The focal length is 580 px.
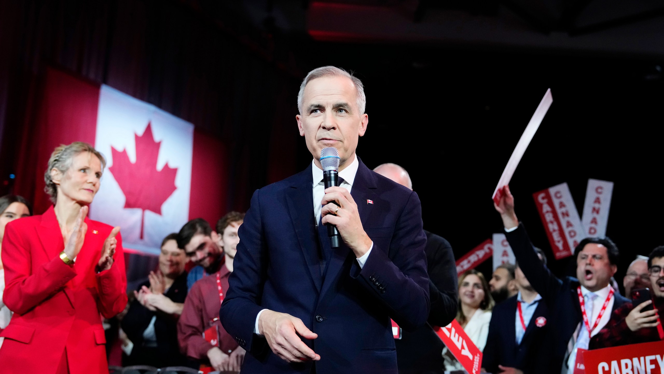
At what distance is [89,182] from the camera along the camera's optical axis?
2.70 metres

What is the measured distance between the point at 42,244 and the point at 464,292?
3882mm

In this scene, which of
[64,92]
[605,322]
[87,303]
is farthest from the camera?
[64,92]

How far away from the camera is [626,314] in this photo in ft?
10.1

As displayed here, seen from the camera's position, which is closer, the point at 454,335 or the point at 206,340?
the point at 454,335

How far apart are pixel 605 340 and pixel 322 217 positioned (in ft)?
8.01

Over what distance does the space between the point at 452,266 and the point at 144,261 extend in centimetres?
407

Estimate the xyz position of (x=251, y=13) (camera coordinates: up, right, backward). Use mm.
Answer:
(2365, -1093, -7852)

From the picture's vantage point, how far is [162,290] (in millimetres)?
4438

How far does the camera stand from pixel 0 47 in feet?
14.8

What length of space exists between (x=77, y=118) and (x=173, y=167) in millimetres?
1403

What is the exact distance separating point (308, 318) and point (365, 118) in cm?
58

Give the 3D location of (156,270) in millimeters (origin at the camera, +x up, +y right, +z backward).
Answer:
(-864, -1816, -5957)

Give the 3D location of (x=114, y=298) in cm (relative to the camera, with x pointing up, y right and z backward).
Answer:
(-49, -96, -254)

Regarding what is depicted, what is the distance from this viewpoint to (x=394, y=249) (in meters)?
1.42

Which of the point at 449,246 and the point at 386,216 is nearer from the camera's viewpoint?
the point at 386,216

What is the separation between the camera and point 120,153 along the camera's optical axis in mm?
5652

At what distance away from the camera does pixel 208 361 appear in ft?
11.1

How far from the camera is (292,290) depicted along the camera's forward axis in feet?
4.42

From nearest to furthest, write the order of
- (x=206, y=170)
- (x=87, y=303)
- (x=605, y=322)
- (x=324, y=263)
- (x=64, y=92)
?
(x=324, y=263) < (x=87, y=303) < (x=605, y=322) < (x=64, y=92) < (x=206, y=170)

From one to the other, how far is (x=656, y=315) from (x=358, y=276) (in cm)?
226

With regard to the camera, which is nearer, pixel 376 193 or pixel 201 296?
pixel 376 193

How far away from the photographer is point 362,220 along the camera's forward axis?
1.38 m
